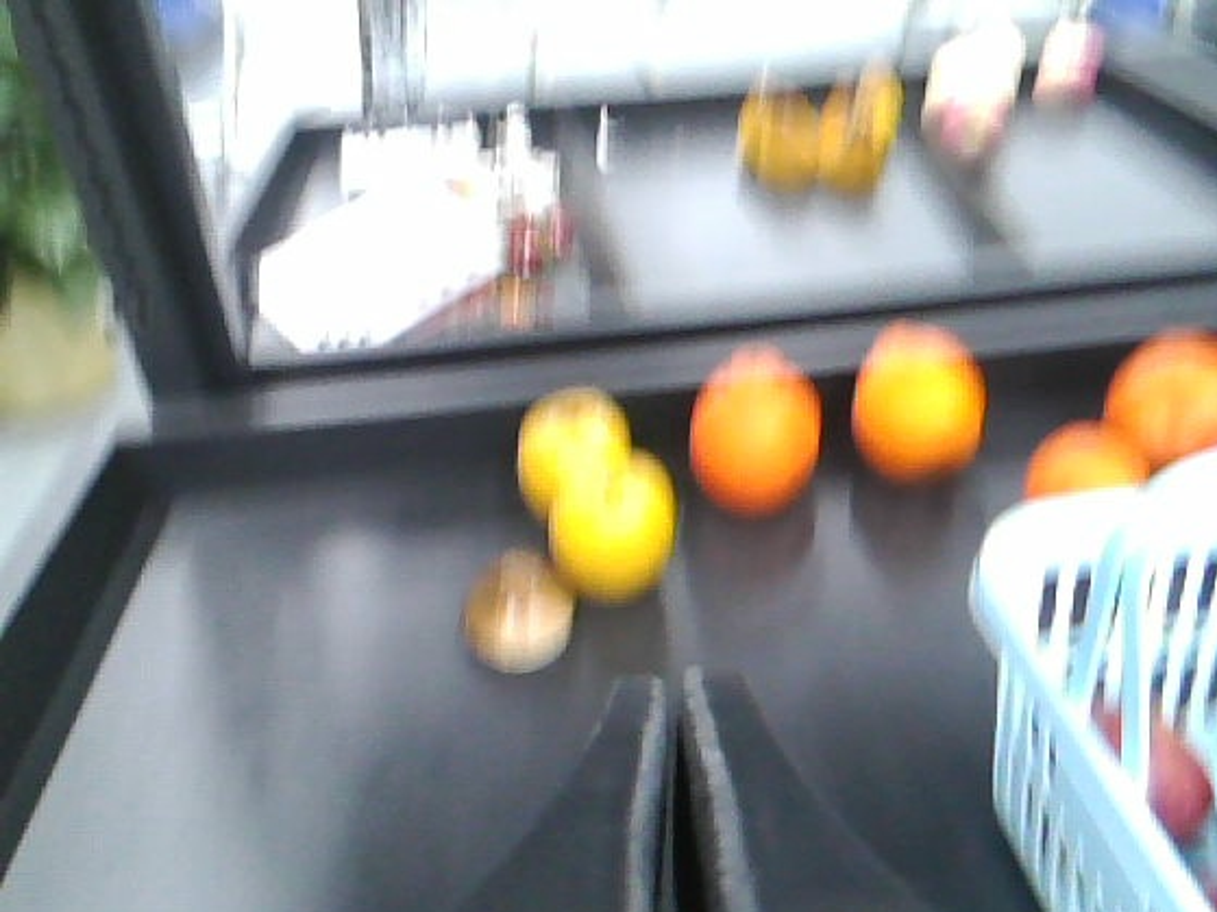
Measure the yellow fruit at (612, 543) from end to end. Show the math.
Actual span ≈ 8.9 cm
Edges: (612, 464), (612, 604)
Apparent span = 604 − 464 = 140 px
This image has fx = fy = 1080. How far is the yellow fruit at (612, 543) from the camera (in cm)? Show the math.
Distance from the camera = focal length × actual span ÷ apparent span = 1080 × 8.9 ÷ 140 = 68.7 cm
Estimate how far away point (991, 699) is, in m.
0.60
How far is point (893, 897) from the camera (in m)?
0.08
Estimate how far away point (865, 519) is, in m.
0.75
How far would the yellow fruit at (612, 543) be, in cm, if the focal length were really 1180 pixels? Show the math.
Distance from the camera = focal length × actual span ÷ apparent span = 1180 × 8.9 ÷ 140 = 75.0 cm
